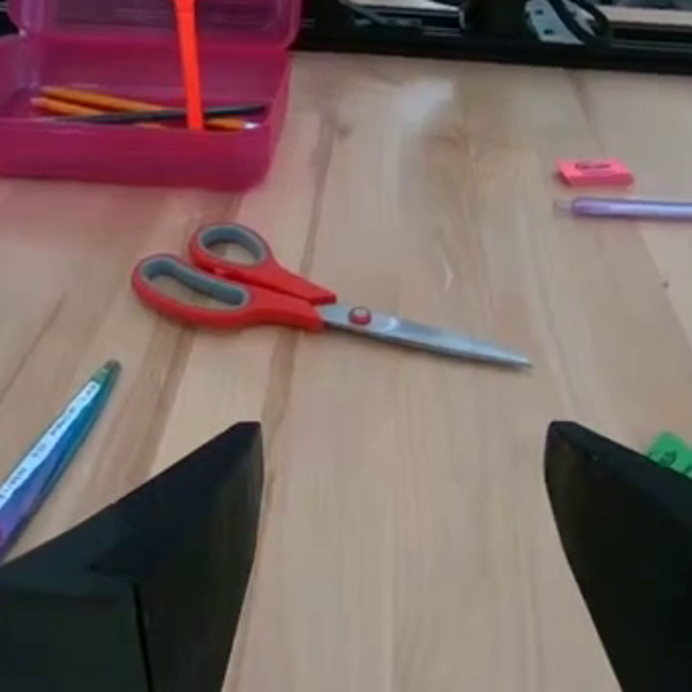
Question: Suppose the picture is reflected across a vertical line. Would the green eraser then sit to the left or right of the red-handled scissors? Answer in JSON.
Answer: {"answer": "left"}

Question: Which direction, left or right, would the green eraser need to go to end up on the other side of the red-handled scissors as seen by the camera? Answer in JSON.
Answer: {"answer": "left"}

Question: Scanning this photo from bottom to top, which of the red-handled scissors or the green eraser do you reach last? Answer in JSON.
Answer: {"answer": "the red-handled scissors"}

